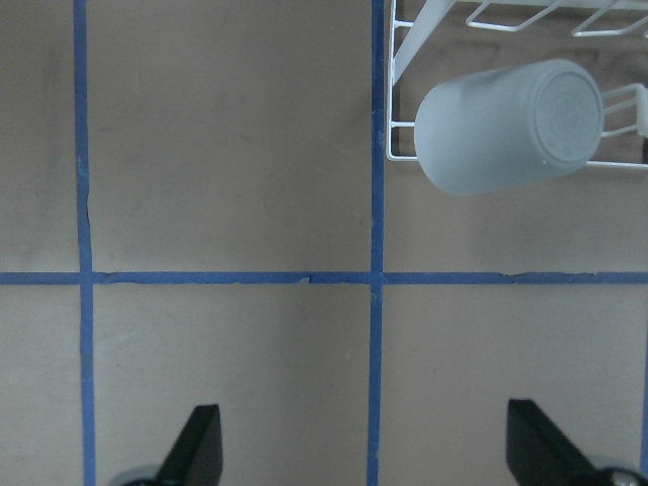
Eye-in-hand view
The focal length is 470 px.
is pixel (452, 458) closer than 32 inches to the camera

Yes.

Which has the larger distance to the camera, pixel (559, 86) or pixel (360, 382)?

pixel (360, 382)

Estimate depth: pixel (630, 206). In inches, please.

15.6

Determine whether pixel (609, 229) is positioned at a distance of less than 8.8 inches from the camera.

No.

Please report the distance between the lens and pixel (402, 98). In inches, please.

15.1

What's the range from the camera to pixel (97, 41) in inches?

14.7

